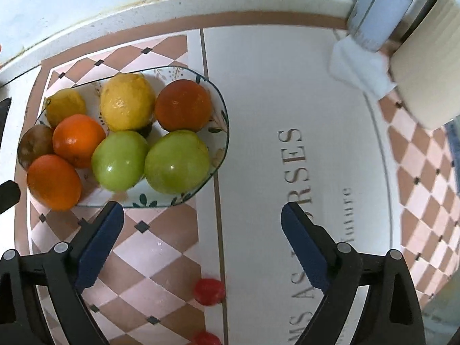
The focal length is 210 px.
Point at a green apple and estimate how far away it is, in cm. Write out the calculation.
Pixel: (177, 164)
Endpoints: (148, 181), (205, 145)
Span in pixels = sqrt((205 - 148)^2 + (181 - 145)^2) = 67 px
Real span: about 5.8 cm
Depth = focal length * real span / span in pixels = 210 * 5.8 / 67 = 18.2 cm
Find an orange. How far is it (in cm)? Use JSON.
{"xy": [53, 182], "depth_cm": 16.0}
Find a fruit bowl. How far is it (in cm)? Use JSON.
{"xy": [215, 133], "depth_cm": 21.2}
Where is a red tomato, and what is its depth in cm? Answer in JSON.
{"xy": [209, 292], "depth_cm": 16.5}
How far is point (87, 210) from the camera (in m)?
0.22
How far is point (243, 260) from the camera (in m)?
0.19
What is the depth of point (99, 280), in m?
0.20
